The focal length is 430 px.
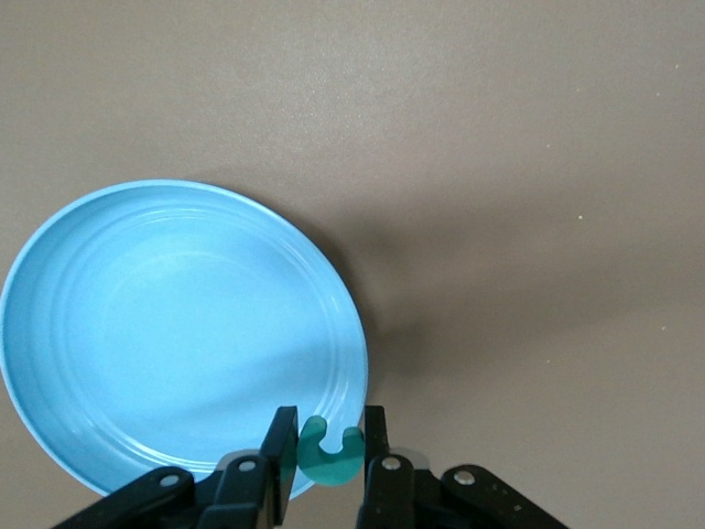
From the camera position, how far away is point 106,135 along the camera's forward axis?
0.223 metres

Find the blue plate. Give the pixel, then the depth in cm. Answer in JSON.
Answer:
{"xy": [165, 331], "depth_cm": 24.2}

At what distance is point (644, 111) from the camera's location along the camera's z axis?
0.708 feet

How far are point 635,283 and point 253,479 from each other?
22.7cm

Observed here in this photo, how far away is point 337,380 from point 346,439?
3.65 inches

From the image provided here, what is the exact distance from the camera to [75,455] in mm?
244

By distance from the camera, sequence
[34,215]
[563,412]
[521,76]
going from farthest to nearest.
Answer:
[563,412] > [34,215] > [521,76]

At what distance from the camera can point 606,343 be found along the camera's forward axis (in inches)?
9.65

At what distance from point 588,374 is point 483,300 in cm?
8.0

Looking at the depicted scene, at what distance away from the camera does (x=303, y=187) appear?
22.7 cm

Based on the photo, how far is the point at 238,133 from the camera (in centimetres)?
22.2

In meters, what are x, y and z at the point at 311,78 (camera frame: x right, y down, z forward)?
(-0.023, -0.096, 0.215)

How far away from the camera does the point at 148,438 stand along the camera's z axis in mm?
256

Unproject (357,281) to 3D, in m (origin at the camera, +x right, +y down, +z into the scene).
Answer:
(0.001, 0.007, 0.239)

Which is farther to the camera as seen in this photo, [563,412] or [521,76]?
[563,412]

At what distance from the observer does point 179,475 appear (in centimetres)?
11.0

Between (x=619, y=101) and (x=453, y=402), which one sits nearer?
(x=619, y=101)
